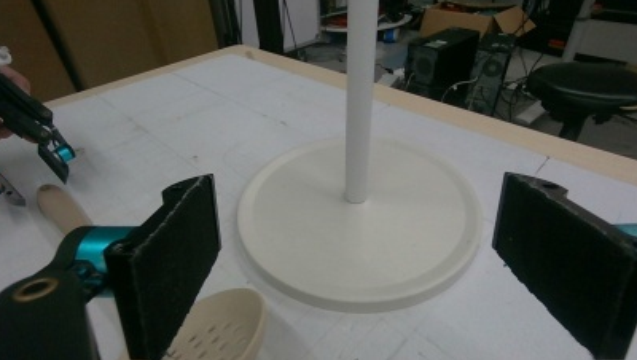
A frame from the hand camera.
distance camera the spot at pixel (545, 13)
Answer in cm.
about 238.0 centimeters
What depth does the camera see the spot at pixel (516, 327) at in cm?
about 21.5 centimeters
is the spot at pixel (153, 250) closer than 3.9 centimeters to the camera
Write 1 for yes and 0 for no.
0
Say whether the spot at pixel (379, 290) sits closer to the lens than the spot at pixel (266, 196) does. Write 1 for yes and 0 for no.
1
